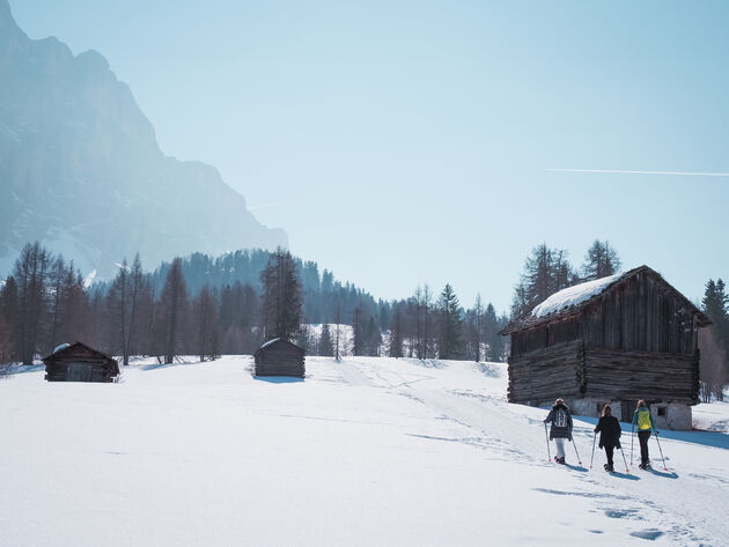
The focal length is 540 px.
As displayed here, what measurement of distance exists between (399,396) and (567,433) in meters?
17.1

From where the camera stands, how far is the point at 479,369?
68250 millimetres

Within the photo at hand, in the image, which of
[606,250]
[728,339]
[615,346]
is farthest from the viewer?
[728,339]

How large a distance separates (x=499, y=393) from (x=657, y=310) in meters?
17.5

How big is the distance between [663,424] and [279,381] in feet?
89.0

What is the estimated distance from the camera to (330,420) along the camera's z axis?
18047mm

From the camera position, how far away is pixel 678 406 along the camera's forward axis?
29969mm

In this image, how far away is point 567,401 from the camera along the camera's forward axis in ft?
97.3

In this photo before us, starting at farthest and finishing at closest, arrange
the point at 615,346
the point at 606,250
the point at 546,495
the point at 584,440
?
the point at 606,250 > the point at 615,346 > the point at 584,440 > the point at 546,495

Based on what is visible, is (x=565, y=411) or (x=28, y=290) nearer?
(x=565, y=411)

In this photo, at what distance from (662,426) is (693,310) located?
6586 millimetres

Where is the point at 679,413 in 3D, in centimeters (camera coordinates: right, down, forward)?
(1734, 770, 2995)

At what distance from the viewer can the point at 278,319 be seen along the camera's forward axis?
64062mm

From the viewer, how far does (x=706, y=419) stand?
37.4 m

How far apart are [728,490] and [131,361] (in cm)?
6900

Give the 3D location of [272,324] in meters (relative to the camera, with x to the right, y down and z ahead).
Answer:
(-11.97, 6.62, 70.88)

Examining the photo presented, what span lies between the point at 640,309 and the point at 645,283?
56.2 inches

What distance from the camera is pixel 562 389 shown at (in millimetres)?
29641

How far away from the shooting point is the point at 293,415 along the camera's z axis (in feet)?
60.6

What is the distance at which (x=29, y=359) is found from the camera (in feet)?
198

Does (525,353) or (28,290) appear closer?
(525,353)

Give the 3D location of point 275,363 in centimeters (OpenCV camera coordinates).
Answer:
(-772, 788, 4753)

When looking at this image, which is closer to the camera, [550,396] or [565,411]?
[565,411]
